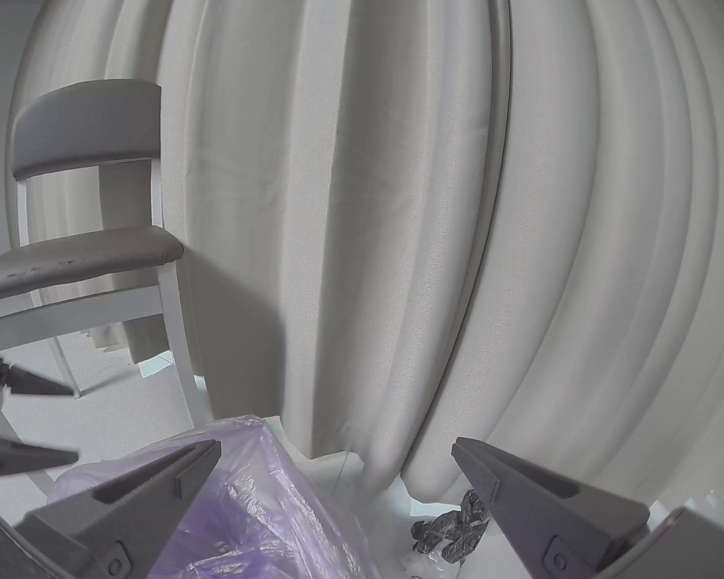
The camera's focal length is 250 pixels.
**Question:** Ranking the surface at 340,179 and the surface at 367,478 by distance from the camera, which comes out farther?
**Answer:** The surface at 367,478

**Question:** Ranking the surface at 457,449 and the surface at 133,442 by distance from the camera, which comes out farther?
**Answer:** The surface at 133,442

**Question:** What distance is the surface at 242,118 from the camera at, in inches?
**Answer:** 12.4 in

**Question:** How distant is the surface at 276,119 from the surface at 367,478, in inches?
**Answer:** 23.8 in

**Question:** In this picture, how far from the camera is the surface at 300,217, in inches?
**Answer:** 13.4 in

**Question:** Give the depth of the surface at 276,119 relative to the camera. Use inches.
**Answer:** 13.3 in

